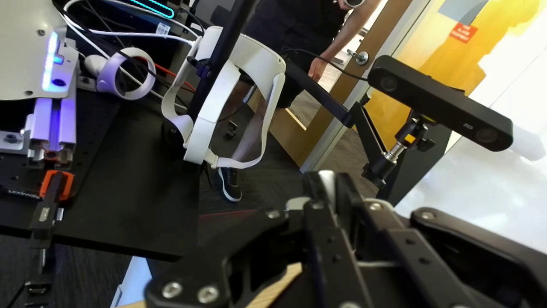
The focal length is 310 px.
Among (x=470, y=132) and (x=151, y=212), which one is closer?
(x=470, y=132)

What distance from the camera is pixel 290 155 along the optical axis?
2.456 metres

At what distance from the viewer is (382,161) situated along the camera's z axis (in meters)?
0.418

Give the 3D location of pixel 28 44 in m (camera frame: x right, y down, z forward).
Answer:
(-0.285, -0.129, 0.365)

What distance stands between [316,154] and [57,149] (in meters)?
1.995

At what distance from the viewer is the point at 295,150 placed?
241.6 cm

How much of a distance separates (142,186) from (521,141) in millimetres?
529

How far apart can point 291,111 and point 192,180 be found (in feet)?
6.713

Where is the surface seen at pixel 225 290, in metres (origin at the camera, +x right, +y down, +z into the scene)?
(-0.013, 0.037, 0.085)

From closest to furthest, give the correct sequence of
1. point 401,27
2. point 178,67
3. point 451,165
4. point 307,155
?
1. point 451,165
2. point 178,67
3. point 401,27
4. point 307,155

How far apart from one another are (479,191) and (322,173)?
40.2cm

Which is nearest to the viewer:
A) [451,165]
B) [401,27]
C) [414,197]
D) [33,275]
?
[33,275]

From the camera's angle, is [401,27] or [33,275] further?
[401,27]

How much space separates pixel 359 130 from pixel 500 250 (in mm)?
453

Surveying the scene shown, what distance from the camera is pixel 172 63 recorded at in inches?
28.80

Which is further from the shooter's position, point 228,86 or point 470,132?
point 228,86

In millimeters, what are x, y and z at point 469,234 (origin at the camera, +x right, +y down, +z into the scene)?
(67, 27, 108)

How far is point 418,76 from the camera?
1.187ft

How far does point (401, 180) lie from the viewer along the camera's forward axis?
2.729 ft

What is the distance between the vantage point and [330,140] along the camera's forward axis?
2227mm

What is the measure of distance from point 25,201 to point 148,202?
5.27 inches

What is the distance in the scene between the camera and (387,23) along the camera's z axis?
1.922 m

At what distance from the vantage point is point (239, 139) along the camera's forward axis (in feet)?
7.294
